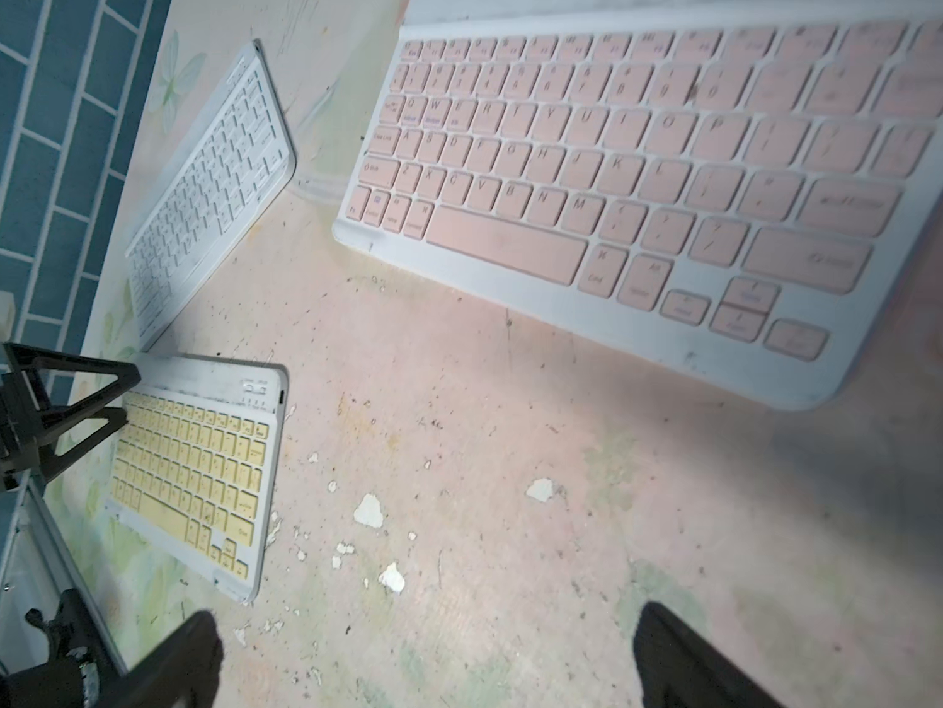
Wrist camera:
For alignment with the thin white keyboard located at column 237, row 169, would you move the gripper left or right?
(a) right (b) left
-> (b) left
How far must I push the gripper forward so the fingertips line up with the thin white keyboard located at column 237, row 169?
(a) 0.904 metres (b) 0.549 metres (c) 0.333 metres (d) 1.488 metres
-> (c) 0.333 metres
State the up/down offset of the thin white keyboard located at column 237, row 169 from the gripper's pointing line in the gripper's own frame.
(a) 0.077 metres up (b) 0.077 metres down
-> (a) 0.077 metres up
